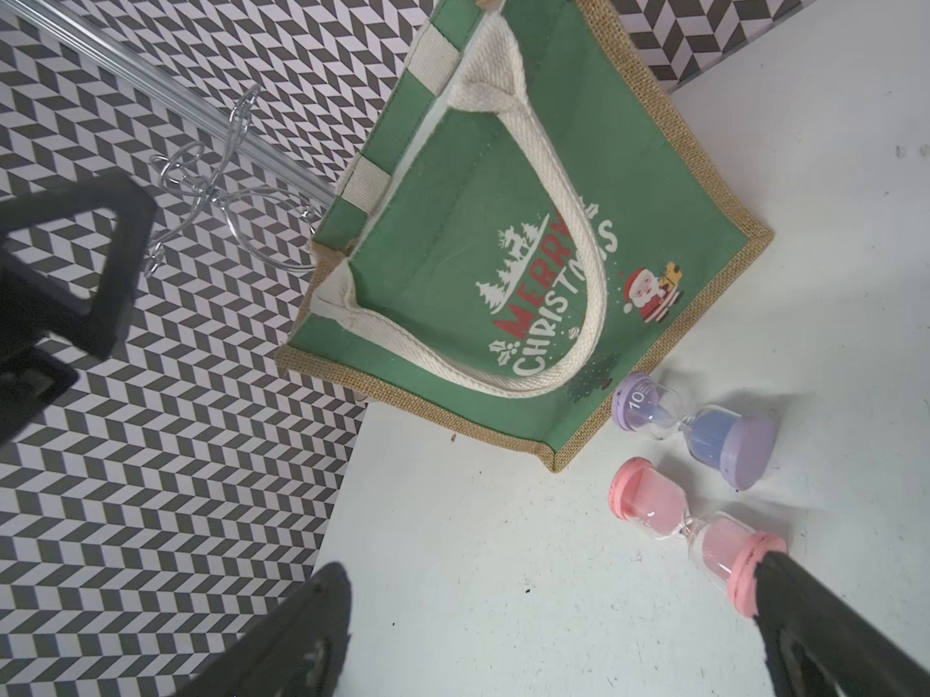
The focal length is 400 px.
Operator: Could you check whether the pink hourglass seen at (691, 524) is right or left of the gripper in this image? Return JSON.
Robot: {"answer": "right"}
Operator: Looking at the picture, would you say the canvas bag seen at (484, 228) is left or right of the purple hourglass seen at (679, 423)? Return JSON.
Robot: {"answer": "left"}
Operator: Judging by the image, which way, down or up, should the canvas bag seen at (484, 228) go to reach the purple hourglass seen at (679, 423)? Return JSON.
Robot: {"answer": "down"}
